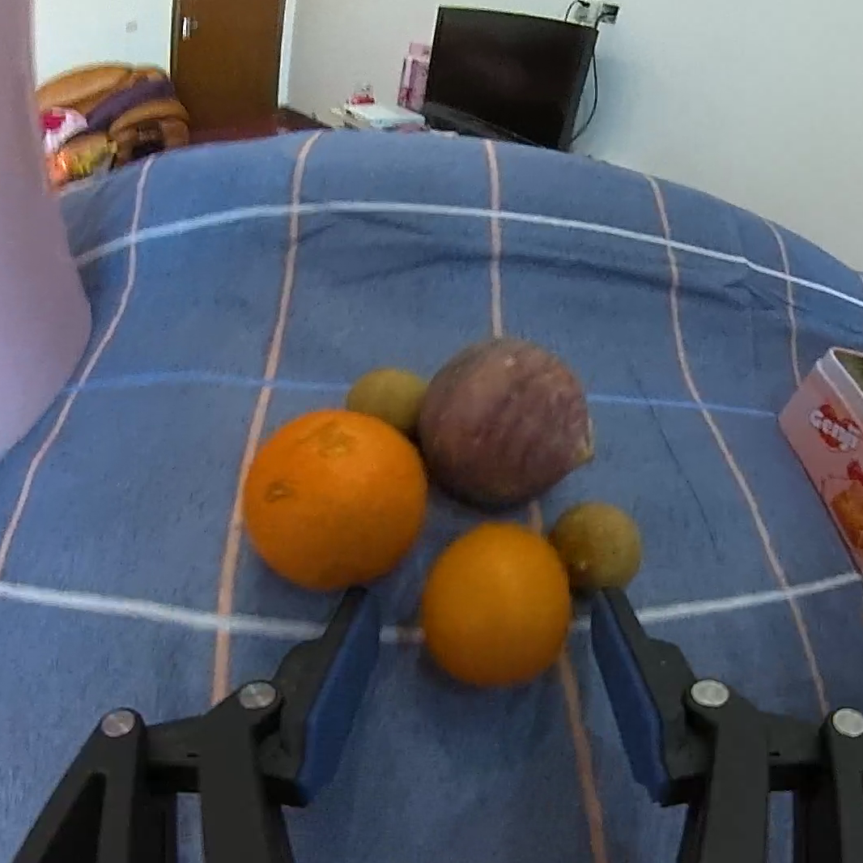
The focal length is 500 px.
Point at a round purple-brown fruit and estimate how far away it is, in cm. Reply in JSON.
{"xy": [506, 414], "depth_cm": 12.6}
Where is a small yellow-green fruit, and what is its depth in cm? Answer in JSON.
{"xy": [596, 539], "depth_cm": 13.2}
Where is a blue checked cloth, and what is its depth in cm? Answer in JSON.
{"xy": [479, 831], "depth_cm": 9.4}
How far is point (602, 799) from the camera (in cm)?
10.3
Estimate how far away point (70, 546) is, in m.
0.11
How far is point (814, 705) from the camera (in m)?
0.13
